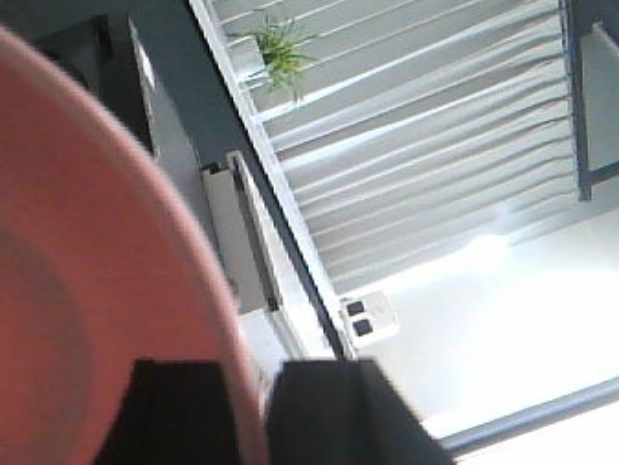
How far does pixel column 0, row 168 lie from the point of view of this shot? Approximately 14.9 centimetres.
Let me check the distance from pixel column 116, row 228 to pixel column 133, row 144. 3.7 centimetres or so.
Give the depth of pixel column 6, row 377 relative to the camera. Its depth is about 16.7 centimetres.
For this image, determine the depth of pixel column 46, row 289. That's 16.2 centimetres.
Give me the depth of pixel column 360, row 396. About 10.5 centimetres from the camera.
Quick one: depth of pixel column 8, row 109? 13.5 centimetres or so.
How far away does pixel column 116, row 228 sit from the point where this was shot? I'd say 14.5 centimetres.
